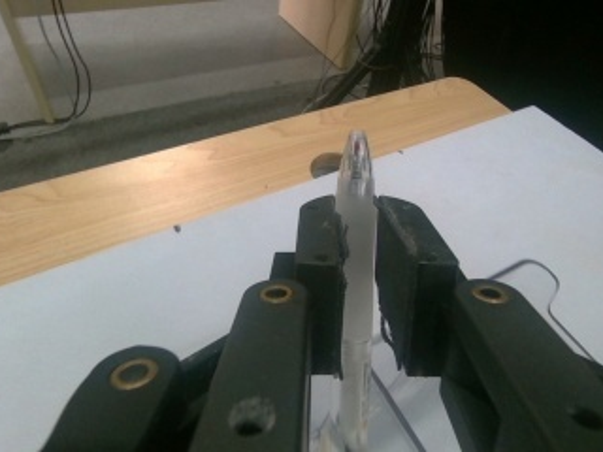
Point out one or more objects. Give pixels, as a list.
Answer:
- clear-bodied pen (358, 247)

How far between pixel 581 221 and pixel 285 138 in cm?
26.5

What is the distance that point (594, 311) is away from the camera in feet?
0.892

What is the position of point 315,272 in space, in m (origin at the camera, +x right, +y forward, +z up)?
(0.003, 0.079, -0.009)

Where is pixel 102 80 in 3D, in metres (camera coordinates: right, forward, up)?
(-0.746, 1.552, 0.549)

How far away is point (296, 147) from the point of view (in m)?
0.379

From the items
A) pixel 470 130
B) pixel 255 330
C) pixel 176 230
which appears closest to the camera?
pixel 255 330

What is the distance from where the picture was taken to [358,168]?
0.351 feet

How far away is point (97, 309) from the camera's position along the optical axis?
23.4cm

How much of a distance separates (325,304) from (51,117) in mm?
1560

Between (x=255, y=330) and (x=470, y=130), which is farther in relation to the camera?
(x=470, y=130)

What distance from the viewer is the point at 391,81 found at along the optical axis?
140.4 cm

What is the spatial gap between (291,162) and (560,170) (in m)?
0.250

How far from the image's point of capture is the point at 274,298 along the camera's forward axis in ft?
0.243

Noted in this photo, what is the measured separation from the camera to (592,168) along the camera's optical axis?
0.377m

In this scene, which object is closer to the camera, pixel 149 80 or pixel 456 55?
pixel 456 55

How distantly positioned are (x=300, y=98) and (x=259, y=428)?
64.89 inches

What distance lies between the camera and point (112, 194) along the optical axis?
12.50 inches
